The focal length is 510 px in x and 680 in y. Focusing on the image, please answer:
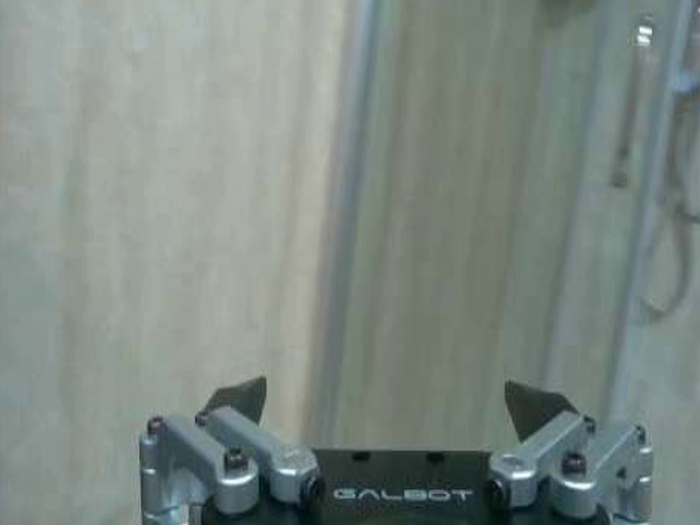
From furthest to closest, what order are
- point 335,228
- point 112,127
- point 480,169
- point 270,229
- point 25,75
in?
point 335,228 > point 270,229 > point 480,169 > point 112,127 > point 25,75

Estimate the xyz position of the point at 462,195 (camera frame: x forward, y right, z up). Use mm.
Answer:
(790, 176, 79)

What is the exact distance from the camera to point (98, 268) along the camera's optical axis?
0.67 m

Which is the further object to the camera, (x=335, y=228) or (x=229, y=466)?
(x=335, y=228)

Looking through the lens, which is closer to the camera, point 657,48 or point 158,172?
point 657,48

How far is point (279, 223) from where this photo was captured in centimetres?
86.1

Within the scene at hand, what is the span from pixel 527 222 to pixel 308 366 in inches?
18.13

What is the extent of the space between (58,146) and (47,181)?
3.4cm

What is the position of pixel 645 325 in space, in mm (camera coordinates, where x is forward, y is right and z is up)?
(1149, 675, -108)

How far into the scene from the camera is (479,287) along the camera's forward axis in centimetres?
78.3

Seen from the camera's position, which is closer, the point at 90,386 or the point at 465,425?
the point at 90,386

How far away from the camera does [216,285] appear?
79.7 cm

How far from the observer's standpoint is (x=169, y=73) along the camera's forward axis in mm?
678

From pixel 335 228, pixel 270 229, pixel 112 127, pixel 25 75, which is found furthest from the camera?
pixel 335 228

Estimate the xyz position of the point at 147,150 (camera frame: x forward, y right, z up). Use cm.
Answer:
(67.9, -26.9, 11.2)

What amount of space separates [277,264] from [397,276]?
206 mm

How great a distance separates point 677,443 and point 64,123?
1412 millimetres

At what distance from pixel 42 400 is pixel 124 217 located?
19.6 centimetres

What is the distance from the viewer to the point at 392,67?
86.6 cm

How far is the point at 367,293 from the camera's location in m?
0.92

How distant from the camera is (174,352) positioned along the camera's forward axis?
767mm

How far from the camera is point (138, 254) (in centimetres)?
70.0

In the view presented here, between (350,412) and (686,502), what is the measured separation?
0.91 m
